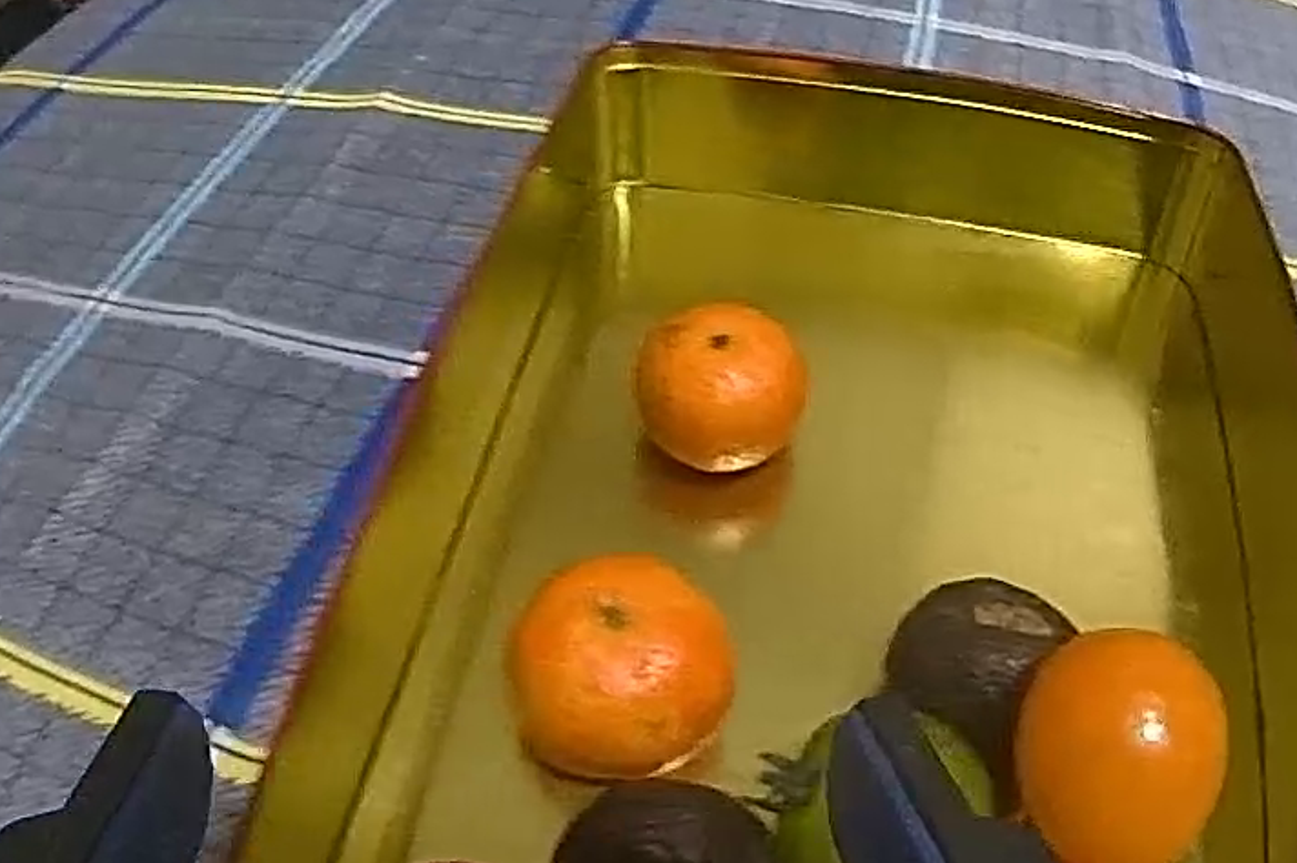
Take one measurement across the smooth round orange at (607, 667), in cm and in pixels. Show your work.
Actual size ≈ 3.8 cm
Edge pixels: (511, 677), (732, 655)
Size in pixels = sqrt((732 - 511)^2 + (677 - 655)^2) = 222 px
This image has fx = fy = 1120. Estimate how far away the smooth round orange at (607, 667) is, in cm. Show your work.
Distance from the camera = focal length * actual size / size in pixels = 1120 * 3.8 / 222 = 19.2 cm
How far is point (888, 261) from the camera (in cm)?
28.6
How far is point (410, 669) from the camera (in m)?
0.218
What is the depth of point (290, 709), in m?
0.160
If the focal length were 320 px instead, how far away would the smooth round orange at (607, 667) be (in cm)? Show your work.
Distance from the camera = focal length * actual size / size in pixels = 320 * 3.8 / 222 = 5.5 cm
